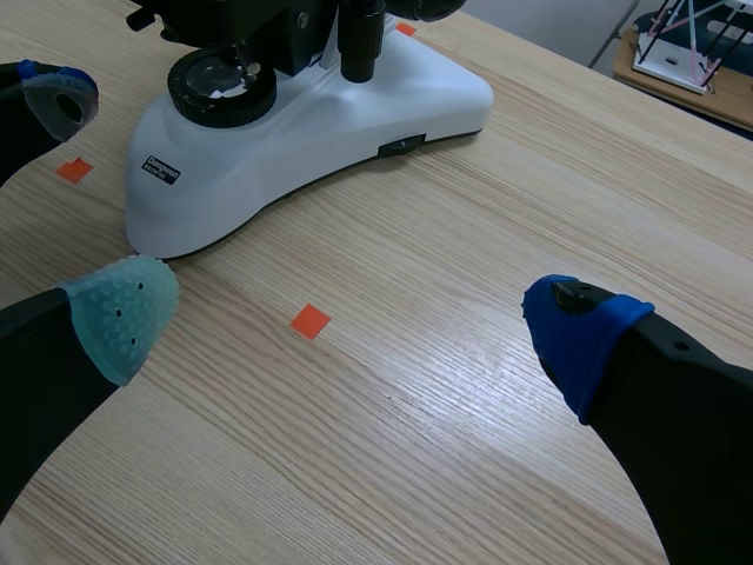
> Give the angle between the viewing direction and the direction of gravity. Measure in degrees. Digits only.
29
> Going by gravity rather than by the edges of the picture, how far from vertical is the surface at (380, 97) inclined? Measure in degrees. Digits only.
72
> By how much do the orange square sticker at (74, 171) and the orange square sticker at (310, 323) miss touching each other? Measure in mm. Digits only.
197
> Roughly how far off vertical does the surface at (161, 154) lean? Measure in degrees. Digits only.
71
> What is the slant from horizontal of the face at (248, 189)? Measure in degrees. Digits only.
89
